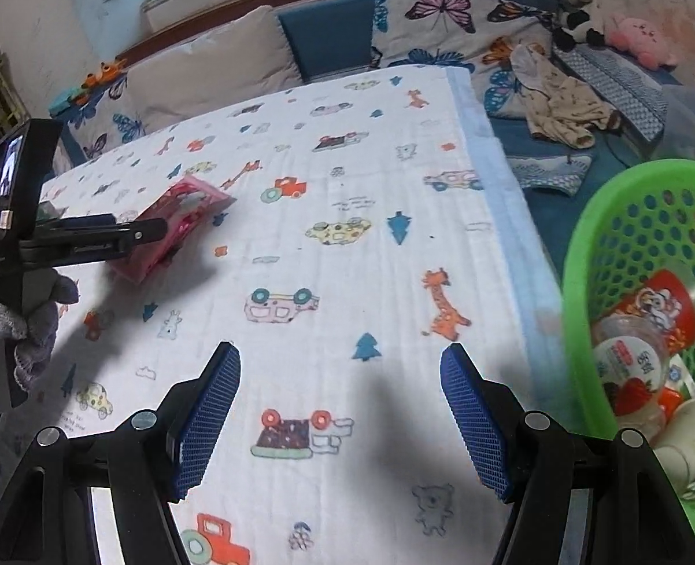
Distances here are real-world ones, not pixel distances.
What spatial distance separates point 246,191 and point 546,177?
0.619 m

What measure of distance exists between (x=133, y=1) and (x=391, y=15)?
1.538 m

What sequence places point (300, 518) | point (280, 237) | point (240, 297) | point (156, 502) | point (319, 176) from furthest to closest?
1. point (319, 176)
2. point (280, 237)
3. point (240, 297)
4. point (300, 518)
5. point (156, 502)

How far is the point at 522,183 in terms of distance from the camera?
66.2 centimetres

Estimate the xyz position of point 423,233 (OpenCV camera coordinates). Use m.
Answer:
(0.054, -0.035, 0.248)

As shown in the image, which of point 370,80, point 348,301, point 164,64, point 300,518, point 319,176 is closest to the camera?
point 300,518

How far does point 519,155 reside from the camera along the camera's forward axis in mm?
739

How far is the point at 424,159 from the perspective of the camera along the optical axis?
0.991ft

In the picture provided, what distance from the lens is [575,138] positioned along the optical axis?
2.283ft

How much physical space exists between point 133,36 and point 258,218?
74.62 inches

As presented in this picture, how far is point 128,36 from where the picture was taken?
1.247m

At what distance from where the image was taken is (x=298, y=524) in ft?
0.491

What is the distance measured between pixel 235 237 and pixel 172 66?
3.454ft

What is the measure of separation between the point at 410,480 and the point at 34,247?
0.831ft

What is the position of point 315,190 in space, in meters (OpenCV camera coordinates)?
(-0.028, -0.081, 0.307)

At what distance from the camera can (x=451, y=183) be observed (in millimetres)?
275

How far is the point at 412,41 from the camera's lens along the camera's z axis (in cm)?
87.7

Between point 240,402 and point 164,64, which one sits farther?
point 164,64

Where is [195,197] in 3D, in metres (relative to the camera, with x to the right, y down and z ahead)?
(-0.141, -0.078, 0.304)

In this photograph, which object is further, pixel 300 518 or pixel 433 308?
pixel 433 308

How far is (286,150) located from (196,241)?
0.142 meters

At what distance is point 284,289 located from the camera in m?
0.245

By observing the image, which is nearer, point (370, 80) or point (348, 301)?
point (348, 301)
